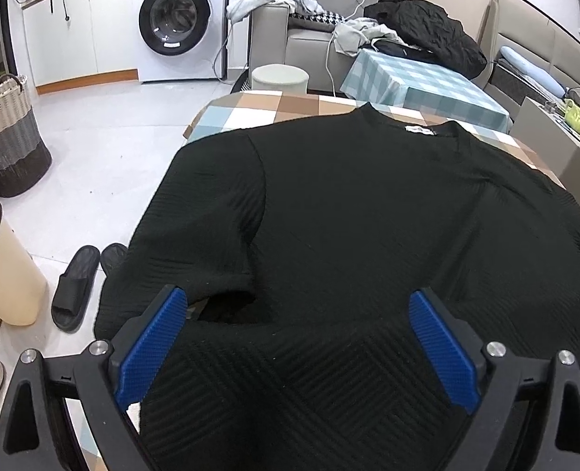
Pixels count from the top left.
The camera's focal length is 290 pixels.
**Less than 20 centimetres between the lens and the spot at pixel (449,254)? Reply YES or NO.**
NO

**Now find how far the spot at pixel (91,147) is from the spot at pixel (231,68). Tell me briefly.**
Close to 122 centimetres.

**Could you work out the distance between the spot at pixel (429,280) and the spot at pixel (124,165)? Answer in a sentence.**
That's roughly 149 centimetres.

